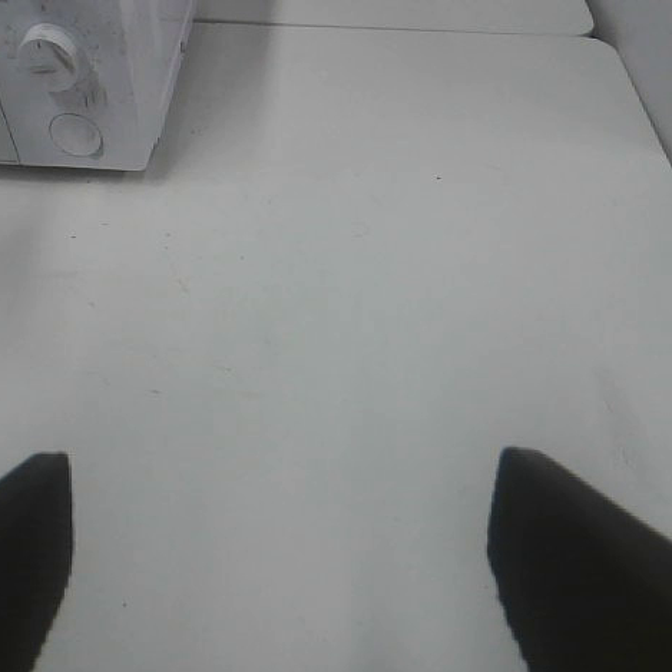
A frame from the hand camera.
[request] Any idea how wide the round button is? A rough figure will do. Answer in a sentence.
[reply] The physical width of the round button comes out to 35 millimeters.
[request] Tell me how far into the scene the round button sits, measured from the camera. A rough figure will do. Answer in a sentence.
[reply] The camera sees the round button at a depth of 499 millimeters.
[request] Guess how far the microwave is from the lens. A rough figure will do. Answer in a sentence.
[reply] In camera coordinates, the microwave has a depth of 470 millimeters.
